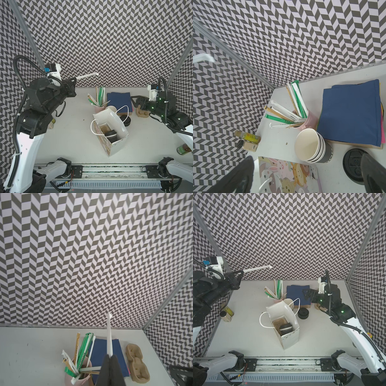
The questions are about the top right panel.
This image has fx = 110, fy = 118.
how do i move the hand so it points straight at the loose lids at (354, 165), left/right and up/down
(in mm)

Approximately 158 millimeters right and 208 millimeters down.

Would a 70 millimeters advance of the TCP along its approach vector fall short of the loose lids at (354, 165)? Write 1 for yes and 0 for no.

1

